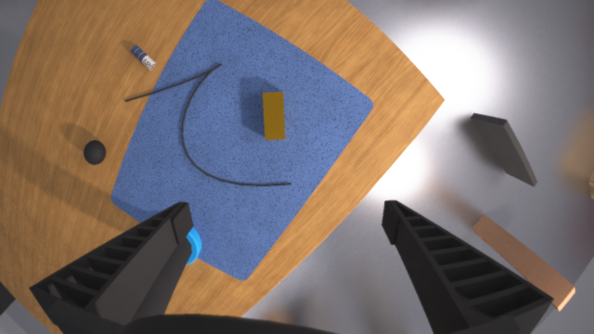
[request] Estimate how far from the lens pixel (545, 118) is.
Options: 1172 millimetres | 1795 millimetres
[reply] 1172 millimetres
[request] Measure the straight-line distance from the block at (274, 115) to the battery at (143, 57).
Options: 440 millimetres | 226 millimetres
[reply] 226 millimetres
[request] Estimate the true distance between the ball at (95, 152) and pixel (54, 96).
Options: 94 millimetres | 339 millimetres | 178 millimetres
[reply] 178 millimetres
